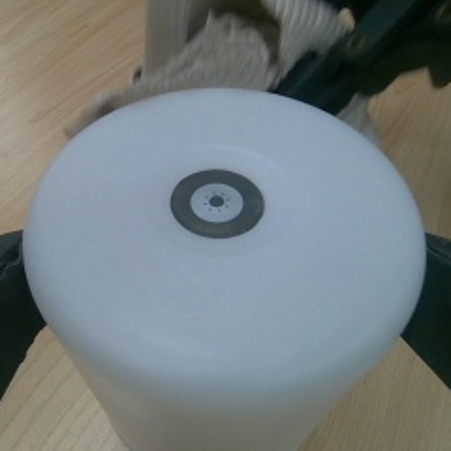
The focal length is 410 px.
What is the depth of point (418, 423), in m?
0.16
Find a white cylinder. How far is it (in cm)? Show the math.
Position in the image: (222, 245)
Endpoints: (27, 270), (423, 270)
Apparent size = 423 − 27 = 396 px
True size ≈ 6.4 cm
Distance from the camera = focal length × true size / apparent size = 410 × 6.4 / 396 = 6.6 cm
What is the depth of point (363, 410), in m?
0.17
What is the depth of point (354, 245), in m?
0.07
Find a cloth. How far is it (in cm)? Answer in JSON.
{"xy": [245, 49], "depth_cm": 11.6}
